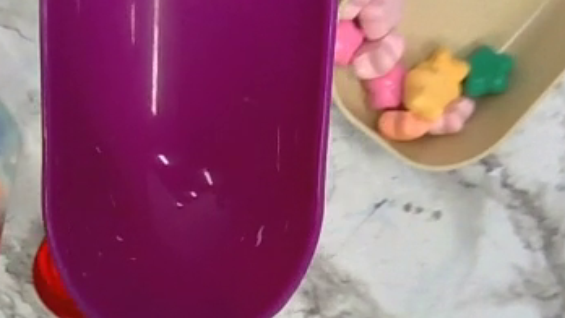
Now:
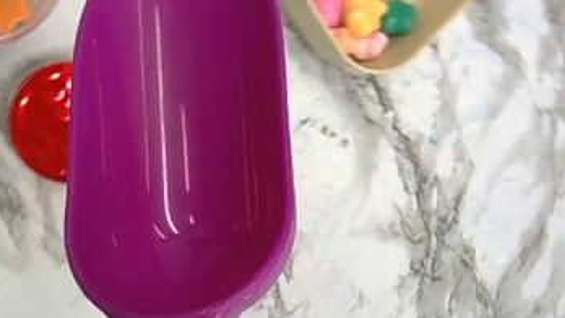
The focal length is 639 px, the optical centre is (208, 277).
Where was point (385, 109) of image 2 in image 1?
[489, 167]
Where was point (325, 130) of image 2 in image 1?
[408, 207]
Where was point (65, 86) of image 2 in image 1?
hidden
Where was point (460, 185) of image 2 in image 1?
out of view
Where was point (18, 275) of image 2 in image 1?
out of view
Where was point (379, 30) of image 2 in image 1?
[459, 97]
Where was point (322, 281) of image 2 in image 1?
out of view
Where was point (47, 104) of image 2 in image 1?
hidden
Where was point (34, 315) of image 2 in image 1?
out of view
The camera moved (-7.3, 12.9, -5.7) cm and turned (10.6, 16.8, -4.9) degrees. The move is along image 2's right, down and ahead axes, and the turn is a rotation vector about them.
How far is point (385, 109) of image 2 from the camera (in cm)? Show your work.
Same point in image 1: (489, 167)
Lens distortion: small
Corrected for the turn = (489, 167) rotated by (-10.6, -16.8, 4.9) degrees = (286, 305)
Shift in y = 305 - 109 = 196 px
Pixels from centre = 305 - 277 = 28 px
Depth = (focal length × move down - pixels from centre × move ahead) / shift = (639 × 12.9 - 28 × (-5.7)) / 196 = (8243.1 - (-159.6)) / 196 = 8402.7 / 196 = 42.9 cm
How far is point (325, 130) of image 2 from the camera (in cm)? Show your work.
Same point in image 1: (408, 207)
Lens distortion: small
Corrected for the turn = (408, 207) rotated by (-10.6, -16.8, 4.9) degrees = (214, 335)
Shift in y = 335 - 130 = 205 px
Pixels from centre = 335 - 277 = 58 px
Depth = (focal length × move down - pixels from centre × move ahead) / shift = (639 × 12.9 - 58 × (-5.7)) / 205 = (8243.1 - (-330.6)) / 205 = 8573.7 / 205 = 41.8 cm
